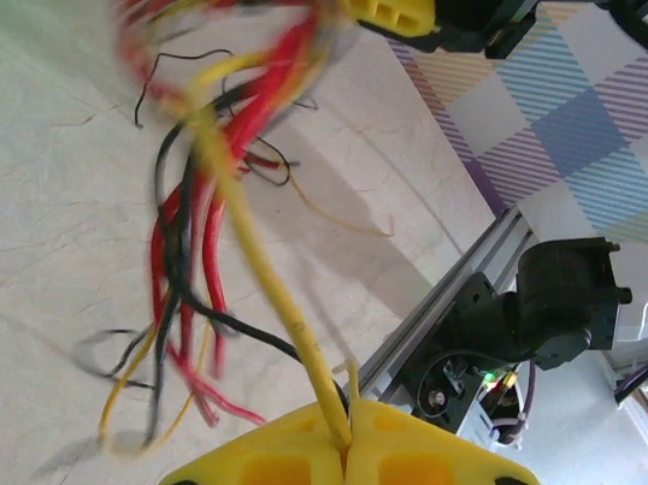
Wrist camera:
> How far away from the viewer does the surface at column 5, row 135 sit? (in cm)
25.7 cm.
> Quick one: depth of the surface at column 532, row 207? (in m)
0.679 m.
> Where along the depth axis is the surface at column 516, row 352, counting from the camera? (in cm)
38.0 cm.
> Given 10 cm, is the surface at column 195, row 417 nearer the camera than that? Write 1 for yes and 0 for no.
0
